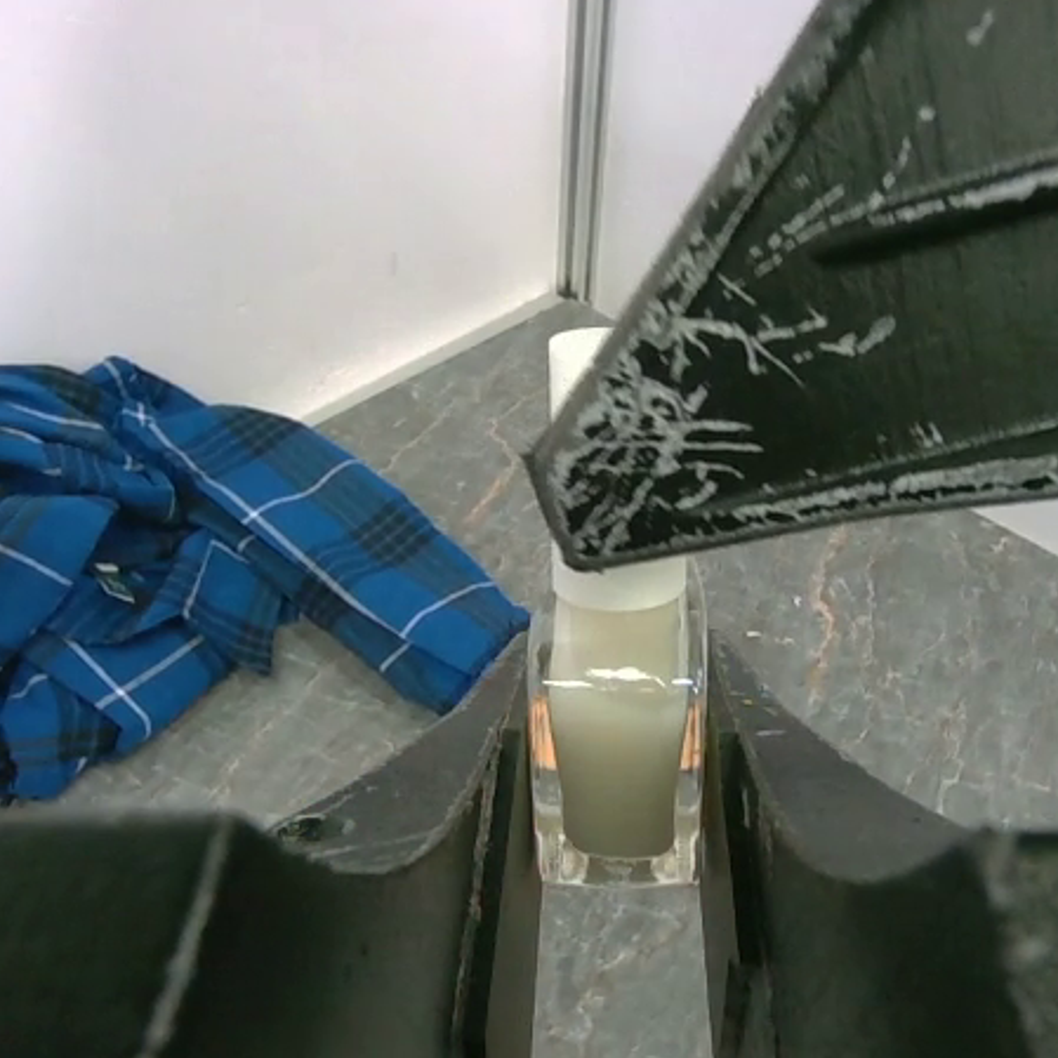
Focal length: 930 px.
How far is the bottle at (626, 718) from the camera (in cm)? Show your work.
True span ≈ 2.1 cm
Opposite edges: (529, 716), (703, 720)
Span in pixels = √((703 - 529)² + (720 - 716)²) = 174 px
Depth = focal length × true span / span in pixels = 930 × 2.1 / 174 = 11.2 cm
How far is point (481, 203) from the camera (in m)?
0.809
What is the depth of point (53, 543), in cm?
47.1
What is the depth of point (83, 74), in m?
0.517
